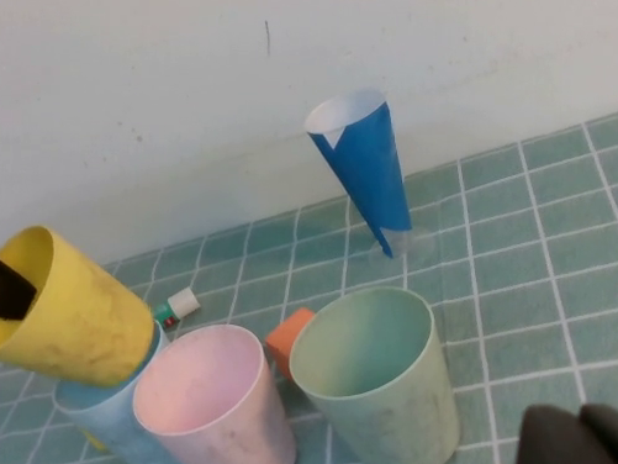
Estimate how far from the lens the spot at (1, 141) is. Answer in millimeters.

Approximately 639 millimeters.

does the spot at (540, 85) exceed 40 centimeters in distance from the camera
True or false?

true

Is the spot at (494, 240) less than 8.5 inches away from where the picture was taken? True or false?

false

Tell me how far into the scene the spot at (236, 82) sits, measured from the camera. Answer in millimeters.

The depth is 585 millimeters.

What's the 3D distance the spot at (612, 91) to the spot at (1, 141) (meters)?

That's roughly 0.494 meters.

